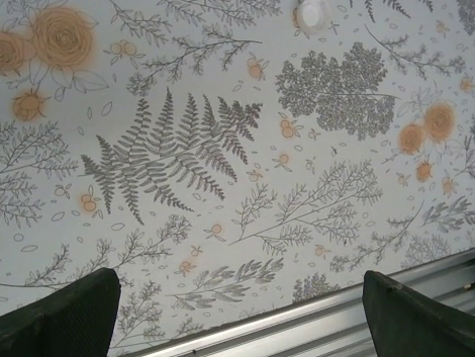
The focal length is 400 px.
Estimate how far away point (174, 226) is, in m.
0.34
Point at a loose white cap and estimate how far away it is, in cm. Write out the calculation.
Location: (312, 11)
Endpoints: (300, 2), (323, 25)
Apparent size = √((323 − 300)² + (25 − 2)²) = 33 px
Actual size ≈ 3.0 cm
Distance from the camera = focal length × actual size ÷ apparent size = 400 × 3.0 ÷ 33 = 36.4 cm
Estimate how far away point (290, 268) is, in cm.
37.8
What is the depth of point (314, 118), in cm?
36.7
